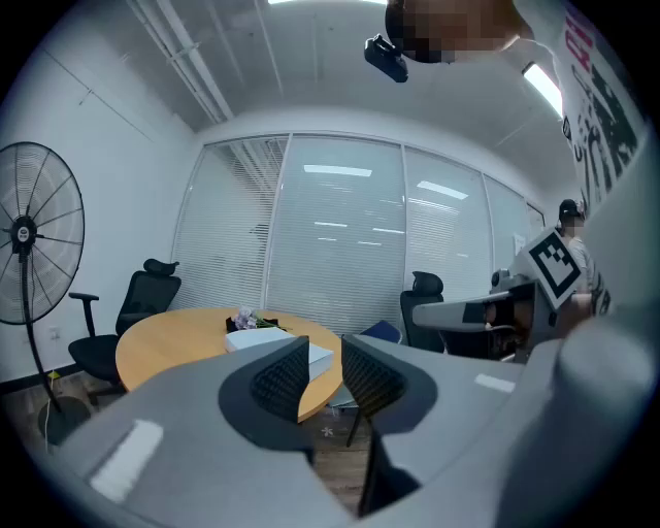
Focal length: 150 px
point [415, 157] compared to the folder at [260, 336], nearer:
folder at [260, 336]
estimated depth of point [423, 240] (m):
1.20
measured distance the folder at [260, 336] to point [385, 134] (m):
1.97
